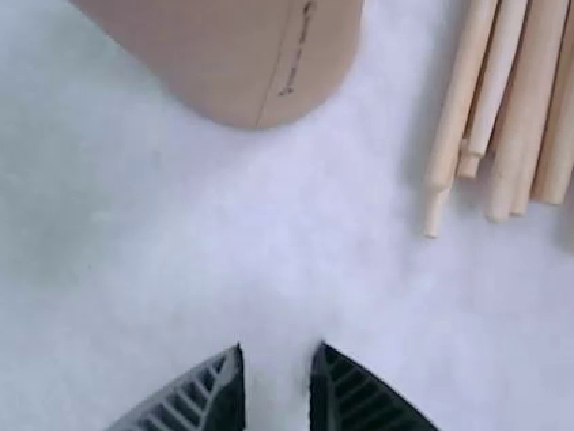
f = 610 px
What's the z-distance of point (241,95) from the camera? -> roughly 0.135 m
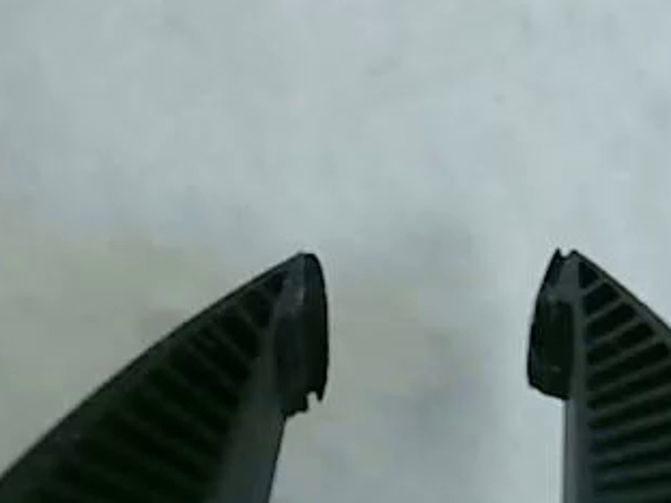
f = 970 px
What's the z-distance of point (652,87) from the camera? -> roughly 0.199 m
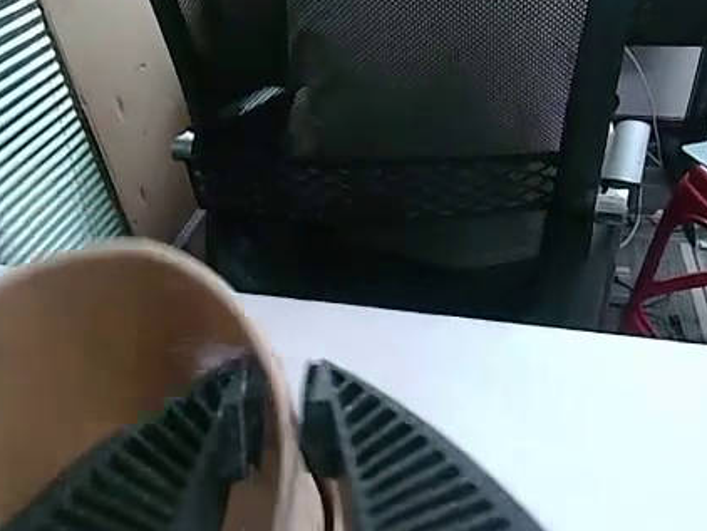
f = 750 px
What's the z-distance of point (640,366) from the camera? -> roughly 0.434 m
